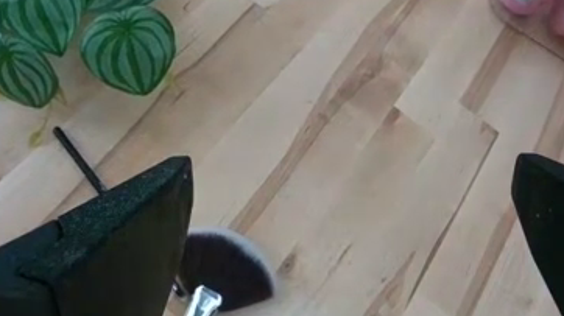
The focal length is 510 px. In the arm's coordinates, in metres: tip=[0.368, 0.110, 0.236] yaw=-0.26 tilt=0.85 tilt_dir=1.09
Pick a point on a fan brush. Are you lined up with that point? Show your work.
Fan brush: at (214, 273)
Going straight down, the gripper lands at: (232, 287)
Gap right in the picture ≈ -0.013 m
Gap up in the picture ≈ 0.009 m
Picture right, in the arm's axes = (cos(yaw), sin(yaw)) = (cos(-0.26), sin(-0.26)) = (0.966, -0.257)
Picture up, in the arm's axes = (-sin(yaw), cos(yaw)) = (0.257, 0.966)
Move = gap right × picture right + gap up × picture up = -0.013 × (0.966, -0.257) + 0.009 × (0.257, 0.966) = (-0.010, 0.012) m
Target = tip + move = (0.368, 0.110) + (-0.010, 0.012) = (0.358, 0.122) m
Distance to move = √((-0.010)² + 0.012²) = 0.016 m
Lined up (within 0.02 m)? 0.016 < 0.02, so yes
